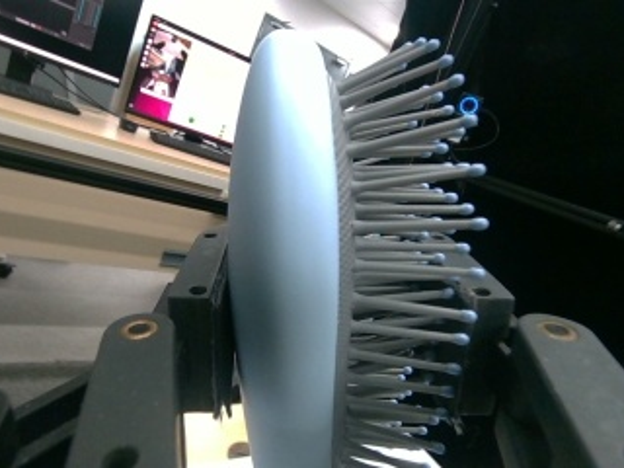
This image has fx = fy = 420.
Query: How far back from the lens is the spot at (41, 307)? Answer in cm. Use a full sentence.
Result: From the lens, the spot at (41, 307) is about 149.1 cm away.
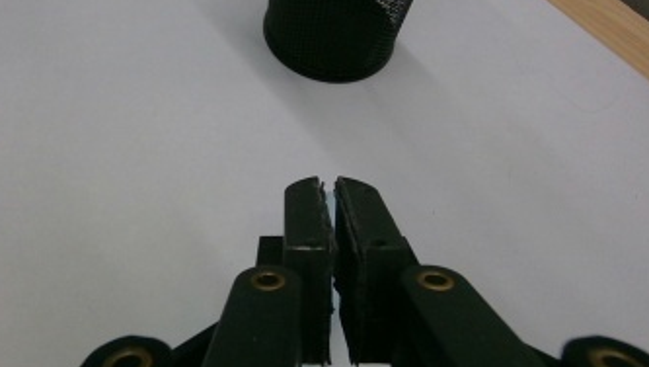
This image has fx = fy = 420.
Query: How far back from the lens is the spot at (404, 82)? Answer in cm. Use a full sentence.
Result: From the lens, the spot at (404, 82) is about 25.9 cm away.
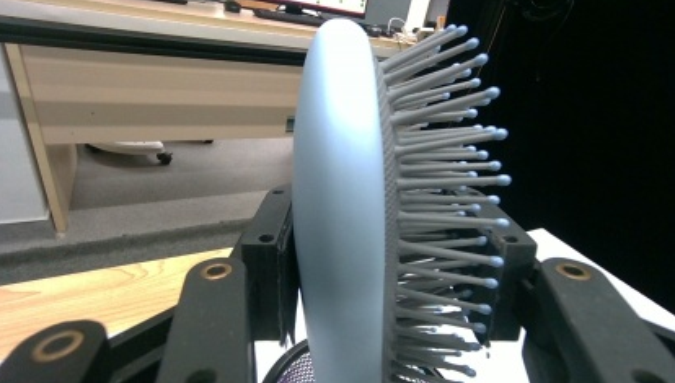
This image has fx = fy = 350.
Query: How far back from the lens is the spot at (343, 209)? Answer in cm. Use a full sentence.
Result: From the lens, the spot at (343, 209) is about 6.5 cm away.
